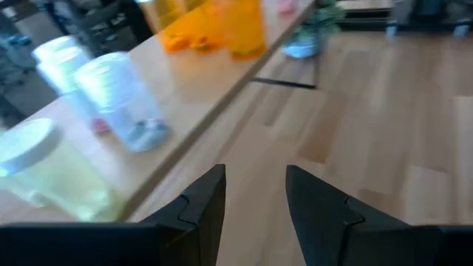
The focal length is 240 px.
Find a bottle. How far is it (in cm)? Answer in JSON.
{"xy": [112, 85], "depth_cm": 13.7}
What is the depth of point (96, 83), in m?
0.135
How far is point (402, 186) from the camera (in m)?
0.259
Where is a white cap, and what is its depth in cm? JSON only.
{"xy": [30, 140], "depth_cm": 10.8}
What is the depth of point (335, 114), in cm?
36.0
